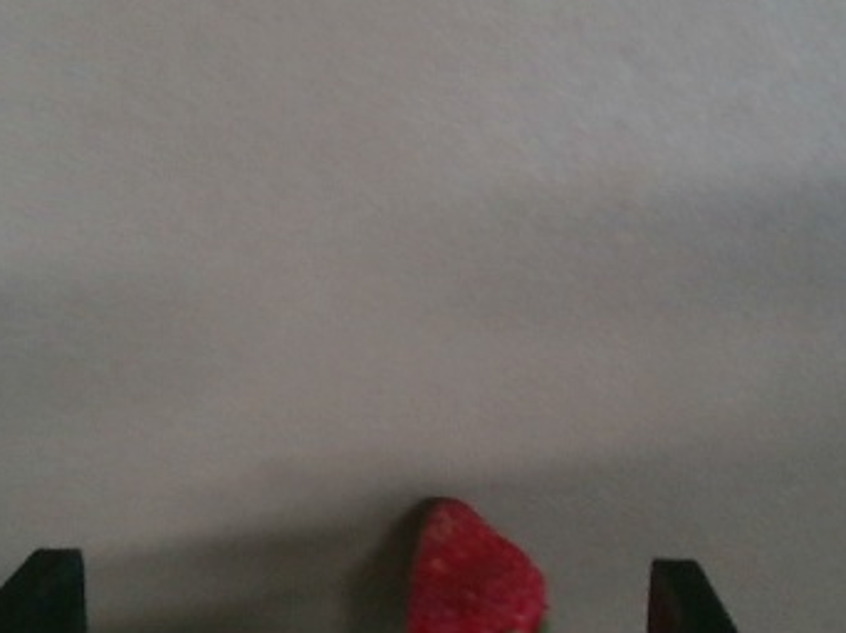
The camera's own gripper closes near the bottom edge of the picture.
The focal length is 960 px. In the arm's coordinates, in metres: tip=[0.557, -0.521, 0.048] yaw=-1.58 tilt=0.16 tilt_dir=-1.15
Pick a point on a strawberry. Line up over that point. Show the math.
Strawberry: pixel (478, 597)
Where the gripper would land: (349, 522)
Gap right in the picture ≈ 0.024 m
Gap up in the picture ≈ -0.009 m
Picture right, in the arm's axes = (cos(yaw), sin(yaw)) = (cos(-1.58), sin(-1.58)) = (-0.009, -1.000)
Picture up, in the arm's axes = (-sin(yaw), cos(yaw)) = (1.000, -0.009)
Move = gap right × picture right + gap up × picture up = 0.024 × (-0.009, -1.000) + (-0.009) × (1.000, -0.009) = (-0.009, -0.024) m
Goal = tip + move = (0.557, -0.521) + (-0.009, -0.024) = (0.548, -0.545) m
Length of the move = √((-0.009)² + (-0.024)²) = 0.026 m
Already lined up (within 0.02 m)? 0.026 ≥ 0.02, so no
